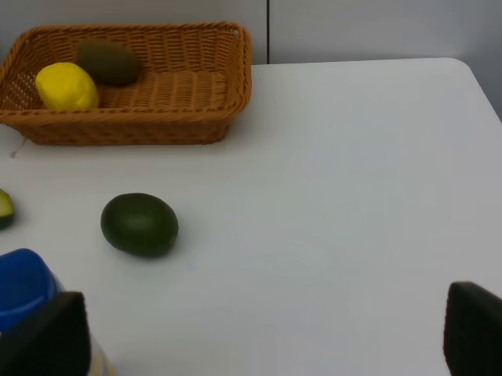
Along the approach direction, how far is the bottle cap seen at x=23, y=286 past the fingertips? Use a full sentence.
The axial distance from the jaws to the bottle cap seen at x=23, y=286 is 11.4 cm.
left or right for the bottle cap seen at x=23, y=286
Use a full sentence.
The side of the gripper that the bottle cap seen at x=23, y=286 is on is the left.
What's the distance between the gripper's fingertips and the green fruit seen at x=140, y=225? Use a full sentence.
Measured at the fingertips, my distance to the green fruit seen at x=140, y=225 is 32.3 cm.
